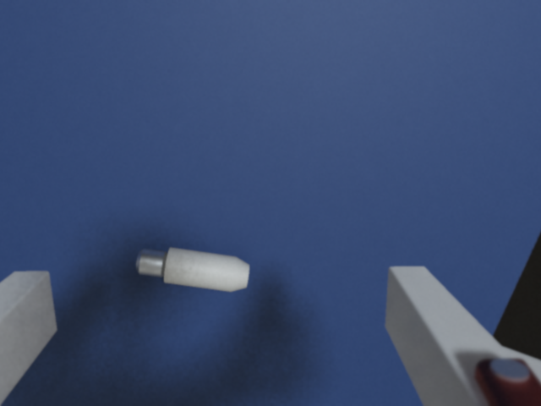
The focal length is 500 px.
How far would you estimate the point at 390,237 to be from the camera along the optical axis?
24.6 cm

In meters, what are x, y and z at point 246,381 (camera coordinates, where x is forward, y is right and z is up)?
(0.261, -0.013, -0.093)

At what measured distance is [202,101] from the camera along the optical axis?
8.97 inches

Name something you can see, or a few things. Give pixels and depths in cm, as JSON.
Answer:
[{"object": "plug", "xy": [194, 268], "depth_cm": 22.9}]

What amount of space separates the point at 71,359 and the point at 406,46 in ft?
0.735

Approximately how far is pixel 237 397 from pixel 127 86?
167 millimetres

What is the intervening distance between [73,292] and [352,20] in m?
0.185

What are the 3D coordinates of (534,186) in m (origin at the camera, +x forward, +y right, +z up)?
(0.243, 0.125, 0.008)

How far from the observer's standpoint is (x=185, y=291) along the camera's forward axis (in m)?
0.249

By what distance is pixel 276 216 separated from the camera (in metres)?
0.242

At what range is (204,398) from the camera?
0.863 ft

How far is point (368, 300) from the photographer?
253mm

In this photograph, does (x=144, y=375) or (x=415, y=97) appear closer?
(x=415, y=97)

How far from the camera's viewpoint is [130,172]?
23.4 centimetres

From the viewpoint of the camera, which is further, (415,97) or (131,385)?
(131,385)

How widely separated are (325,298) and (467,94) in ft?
0.384

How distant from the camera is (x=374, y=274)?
9.85 inches
